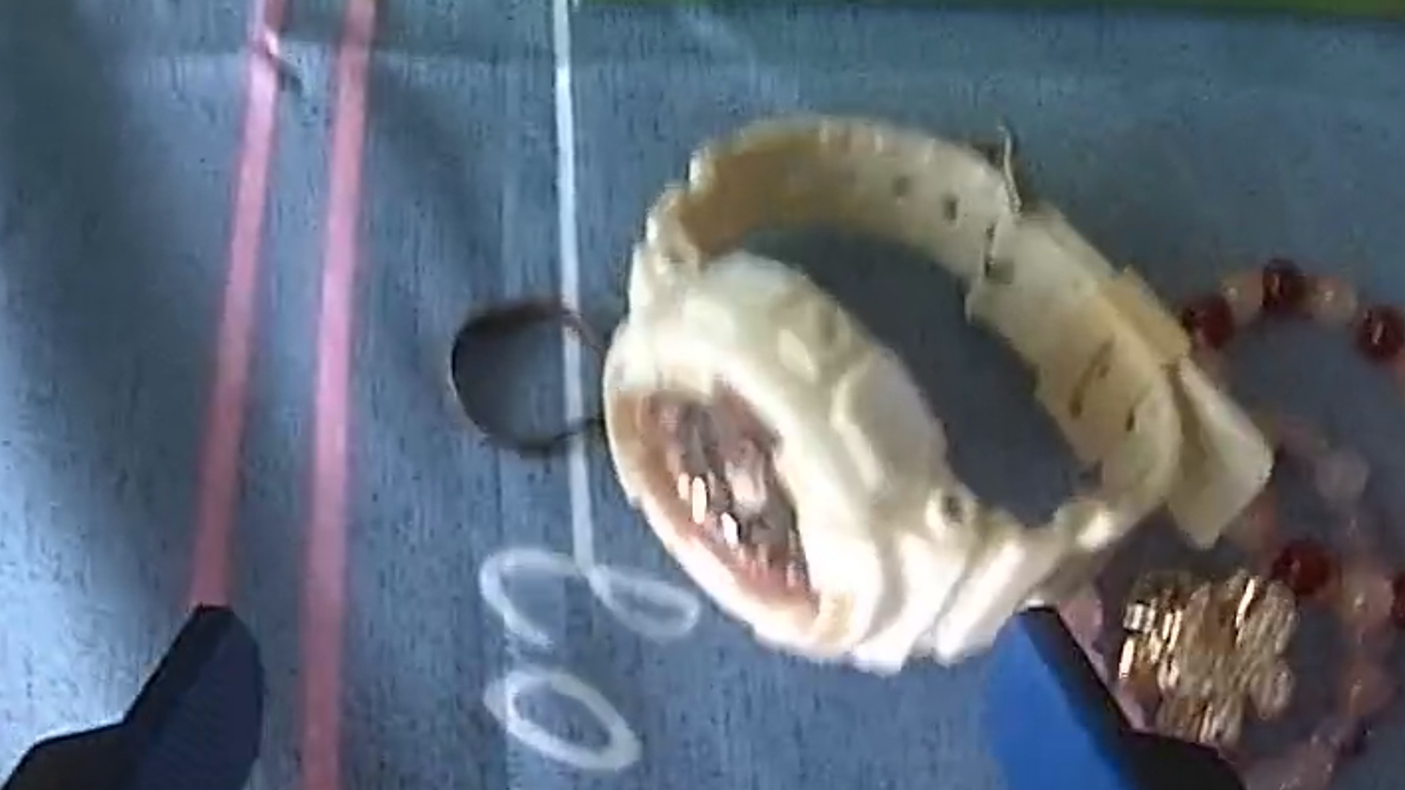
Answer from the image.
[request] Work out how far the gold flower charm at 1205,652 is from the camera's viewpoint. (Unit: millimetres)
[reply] about 127 mm
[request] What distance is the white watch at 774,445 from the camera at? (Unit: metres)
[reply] about 0.113 m
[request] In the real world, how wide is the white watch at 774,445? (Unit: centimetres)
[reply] about 6.2 cm
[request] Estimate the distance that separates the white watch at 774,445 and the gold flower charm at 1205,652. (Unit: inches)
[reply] about 2.4 in
